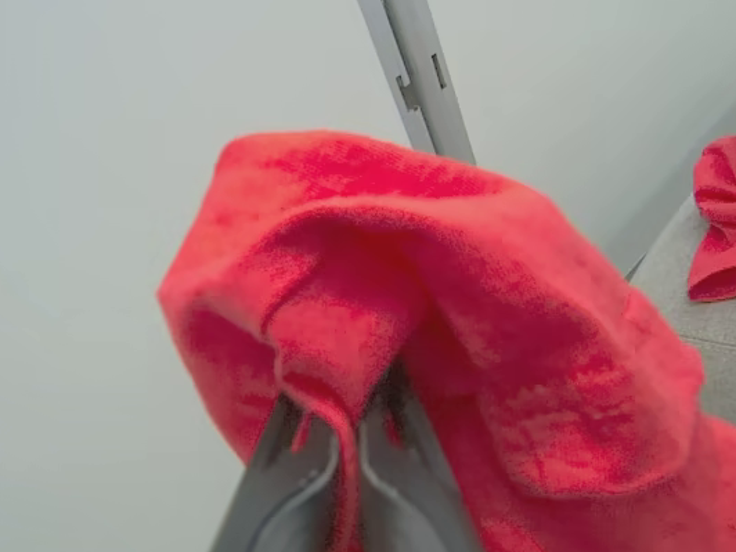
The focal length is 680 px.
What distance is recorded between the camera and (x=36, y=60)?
446mm

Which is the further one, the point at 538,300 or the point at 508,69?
the point at 508,69

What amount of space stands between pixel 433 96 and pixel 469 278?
2.134 feet

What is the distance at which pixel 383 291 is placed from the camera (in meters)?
0.10

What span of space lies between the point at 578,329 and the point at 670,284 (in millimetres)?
470

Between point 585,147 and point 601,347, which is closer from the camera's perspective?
point 601,347

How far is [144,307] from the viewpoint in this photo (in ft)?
1.68

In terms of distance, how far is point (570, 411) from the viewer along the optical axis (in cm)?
9.7

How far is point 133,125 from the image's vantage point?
49.7cm

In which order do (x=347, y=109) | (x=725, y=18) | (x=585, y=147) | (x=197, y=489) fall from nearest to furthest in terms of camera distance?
(x=197, y=489) < (x=347, y=109) < (x=585, y=147) < (x=725, y=18)

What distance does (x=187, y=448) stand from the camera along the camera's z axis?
547mm

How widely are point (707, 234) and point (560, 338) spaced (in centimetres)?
48.5

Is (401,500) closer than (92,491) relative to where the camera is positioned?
Yes

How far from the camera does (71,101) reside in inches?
18.30

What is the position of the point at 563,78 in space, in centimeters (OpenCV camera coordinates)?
(23.7, -23.9, 85.3)

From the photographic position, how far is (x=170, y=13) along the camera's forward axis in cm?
51.1

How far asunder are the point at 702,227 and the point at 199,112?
0.41 metres

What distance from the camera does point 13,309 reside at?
0.45m

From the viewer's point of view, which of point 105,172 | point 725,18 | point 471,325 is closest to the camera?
point 471,325

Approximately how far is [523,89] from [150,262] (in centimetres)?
49.4

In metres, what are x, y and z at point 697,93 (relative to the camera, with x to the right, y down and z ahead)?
(0.509, -0.281, 1.089)

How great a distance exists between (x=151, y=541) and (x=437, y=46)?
0.55m

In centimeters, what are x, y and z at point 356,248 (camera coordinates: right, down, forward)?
(-0.2, -0.4, 9.6)
